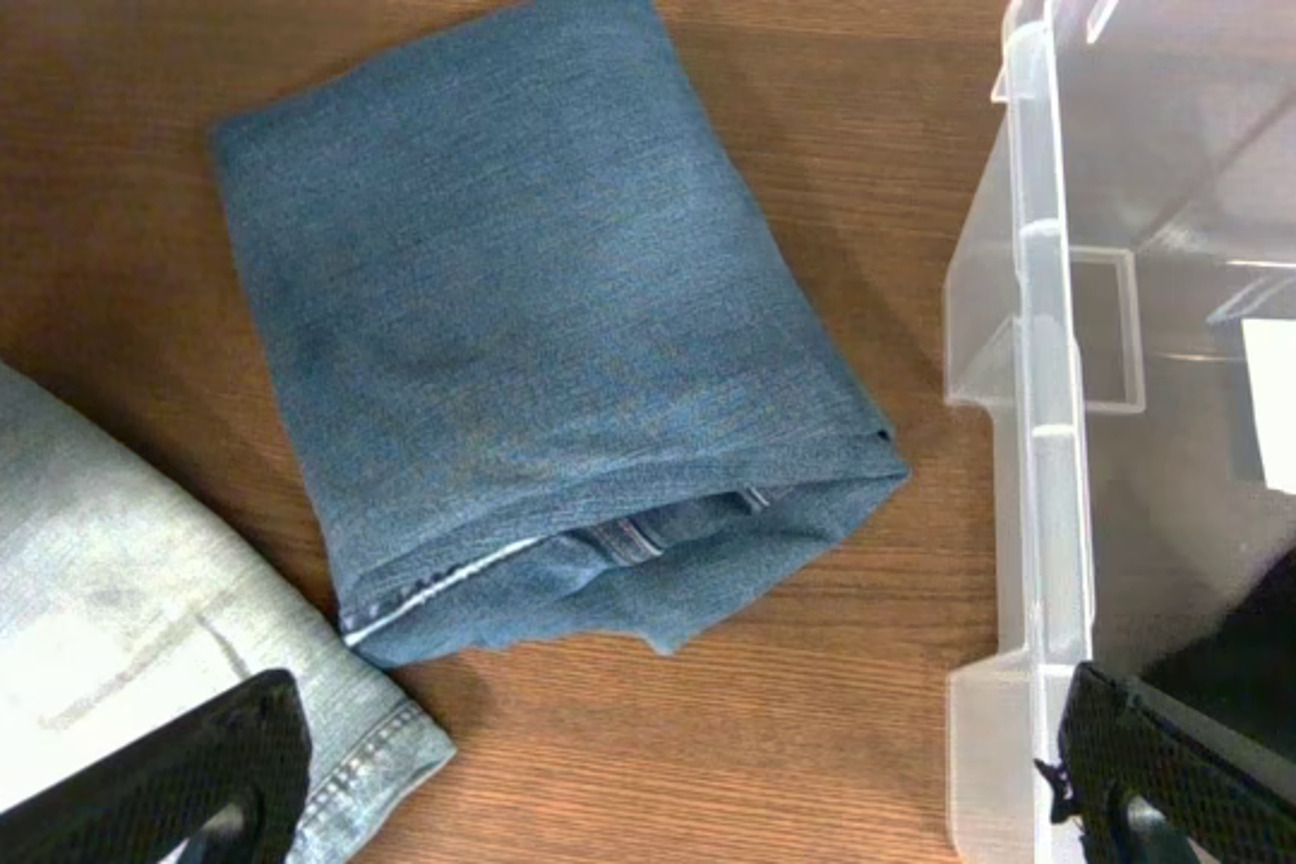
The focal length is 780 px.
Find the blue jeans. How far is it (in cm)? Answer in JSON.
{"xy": [589, 430], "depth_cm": 25.2}
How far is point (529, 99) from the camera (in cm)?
29.9
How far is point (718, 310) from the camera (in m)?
0.273
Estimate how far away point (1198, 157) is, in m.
0.273
